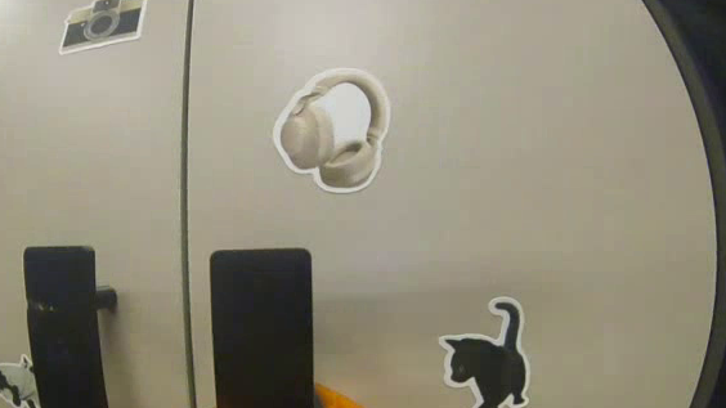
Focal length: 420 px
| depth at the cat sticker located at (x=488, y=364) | 0.142 metres |
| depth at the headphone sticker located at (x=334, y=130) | 0.153 metres |
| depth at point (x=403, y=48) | 0.161 metres |
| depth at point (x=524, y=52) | 0.165 metres |
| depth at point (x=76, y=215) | 0.142 metres |
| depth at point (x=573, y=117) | 0.161 metres |
